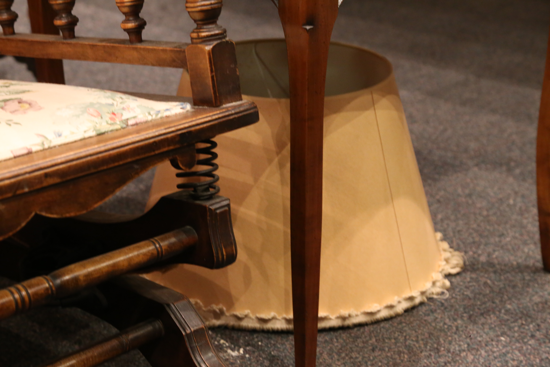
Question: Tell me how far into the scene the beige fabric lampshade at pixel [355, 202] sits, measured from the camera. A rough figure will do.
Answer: 118 cm or so.

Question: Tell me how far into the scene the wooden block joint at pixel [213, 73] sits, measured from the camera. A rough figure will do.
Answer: 91 cm or so.

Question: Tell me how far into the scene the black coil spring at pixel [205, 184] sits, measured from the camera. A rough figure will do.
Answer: 97 cm or so.

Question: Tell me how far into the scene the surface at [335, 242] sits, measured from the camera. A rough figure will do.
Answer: 118 cm or so.

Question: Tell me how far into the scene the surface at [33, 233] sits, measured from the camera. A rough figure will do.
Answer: 118 cm or so.

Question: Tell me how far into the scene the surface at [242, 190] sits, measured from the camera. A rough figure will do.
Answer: 117 cm or so.

